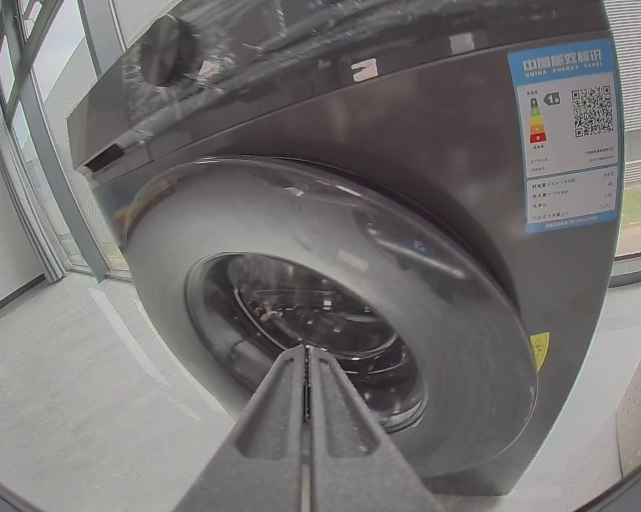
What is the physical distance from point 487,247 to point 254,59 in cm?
19.6

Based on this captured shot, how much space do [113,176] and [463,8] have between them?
38.6 centimetres

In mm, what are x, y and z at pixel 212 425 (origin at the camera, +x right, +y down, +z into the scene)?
(-303, 511, 751)

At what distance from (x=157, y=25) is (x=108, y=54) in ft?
4.034

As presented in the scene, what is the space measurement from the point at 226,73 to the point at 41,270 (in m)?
3.926

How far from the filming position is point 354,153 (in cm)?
17.2

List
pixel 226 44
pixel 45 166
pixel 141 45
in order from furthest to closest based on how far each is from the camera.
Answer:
pixel 45 166
pixel 141 45
pixel 226 44

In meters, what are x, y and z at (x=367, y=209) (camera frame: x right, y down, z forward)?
(0.032, -0.031, 0.187)

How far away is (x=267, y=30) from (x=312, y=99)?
0.053 meters

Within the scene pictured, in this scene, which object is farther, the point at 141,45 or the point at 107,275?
the point at 107,275

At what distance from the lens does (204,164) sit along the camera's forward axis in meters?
0.219

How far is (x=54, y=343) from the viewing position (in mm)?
1332

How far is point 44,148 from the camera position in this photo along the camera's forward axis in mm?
1489

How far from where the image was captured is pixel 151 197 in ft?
0.890

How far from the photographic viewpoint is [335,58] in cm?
13.7

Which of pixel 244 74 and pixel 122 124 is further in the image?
pixel 122 124

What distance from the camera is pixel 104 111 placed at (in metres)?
0.232

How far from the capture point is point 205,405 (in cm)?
82.5

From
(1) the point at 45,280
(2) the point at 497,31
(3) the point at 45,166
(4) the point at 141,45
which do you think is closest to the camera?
(2) the point at 497,31

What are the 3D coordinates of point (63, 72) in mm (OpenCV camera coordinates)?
(-1651, -1100, 1109)

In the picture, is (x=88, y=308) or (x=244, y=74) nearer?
(x=244, y=74)

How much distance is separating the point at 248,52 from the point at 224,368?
42.7 cm

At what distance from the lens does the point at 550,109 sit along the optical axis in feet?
0.379
